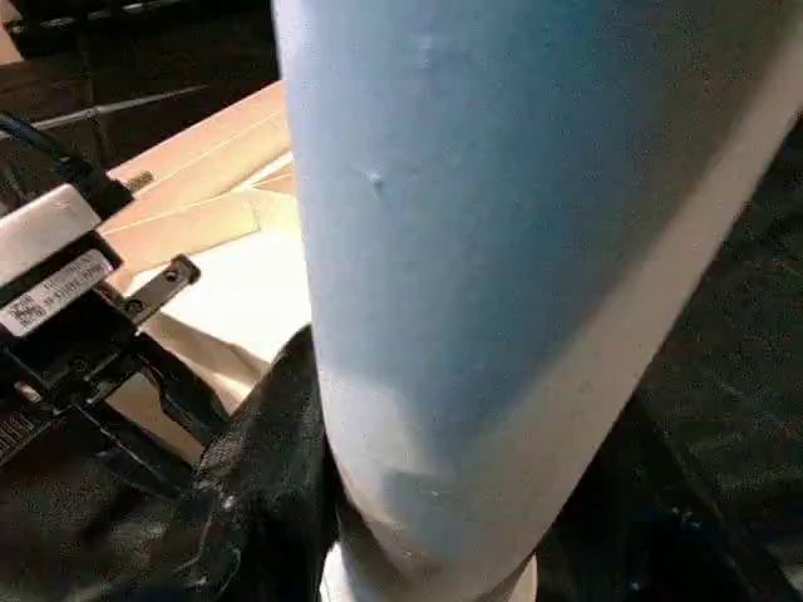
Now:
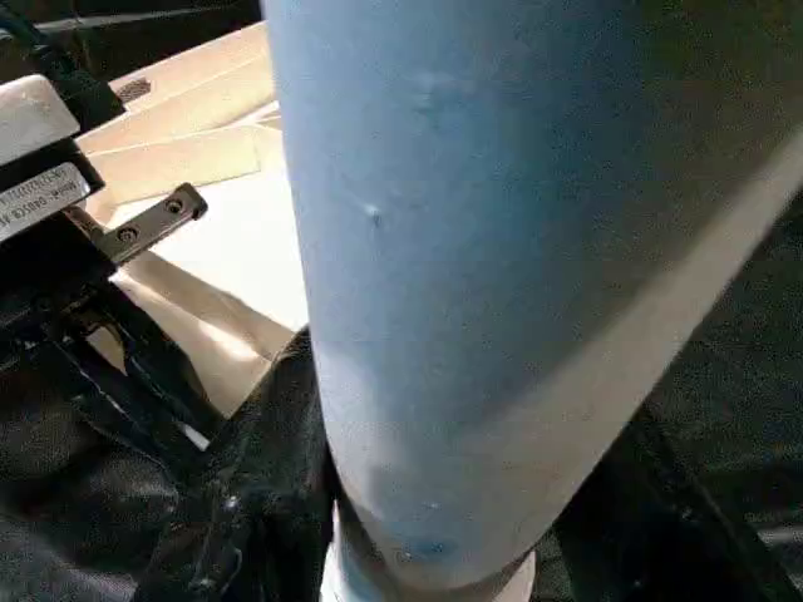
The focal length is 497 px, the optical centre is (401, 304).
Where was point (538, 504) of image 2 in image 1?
on the gripper
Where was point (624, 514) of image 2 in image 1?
on the gripper
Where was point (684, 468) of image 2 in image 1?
on the gripper
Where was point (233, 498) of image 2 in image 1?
on the gripper
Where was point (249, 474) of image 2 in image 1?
on the gripper
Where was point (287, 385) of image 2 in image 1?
on the gripper
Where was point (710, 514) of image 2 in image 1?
on the gripper
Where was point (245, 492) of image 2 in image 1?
on the gripper
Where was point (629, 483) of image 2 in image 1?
on the gripper
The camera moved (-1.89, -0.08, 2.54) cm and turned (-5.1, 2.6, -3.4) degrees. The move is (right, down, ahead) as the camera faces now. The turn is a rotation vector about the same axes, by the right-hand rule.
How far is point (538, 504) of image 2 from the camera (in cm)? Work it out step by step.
In image 1: it moves with the camera, so can't triangulate
Estimated depth ≈ 7.2 cm
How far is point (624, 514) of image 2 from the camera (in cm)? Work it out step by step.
In image 1: it moves with the camera, so can't triangulate
Estimated depth ≈ 7.1 cm
